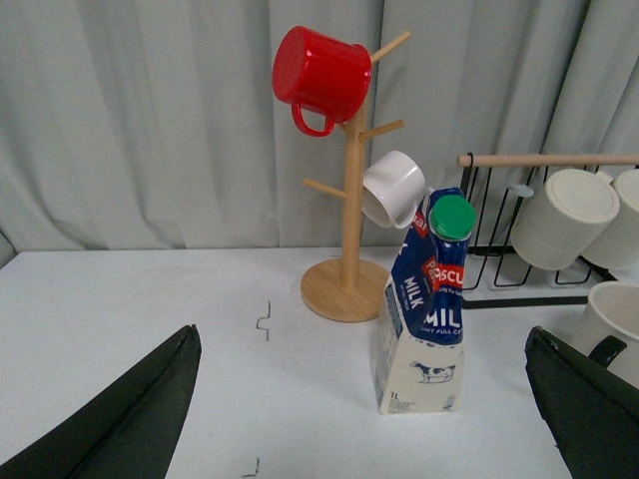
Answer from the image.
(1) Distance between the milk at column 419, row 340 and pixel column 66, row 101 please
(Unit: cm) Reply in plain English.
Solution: roughly 47.1cm
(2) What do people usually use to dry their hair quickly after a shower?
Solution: A hair dryer.
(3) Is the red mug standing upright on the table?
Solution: No, the red mug is hanging tilted on a stand above the table.
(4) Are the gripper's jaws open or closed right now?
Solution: They're open.
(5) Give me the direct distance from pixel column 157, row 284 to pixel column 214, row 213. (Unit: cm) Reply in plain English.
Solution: About 12.5cm.
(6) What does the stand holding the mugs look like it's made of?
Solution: The stand looks like it's made of light-coloured wood.
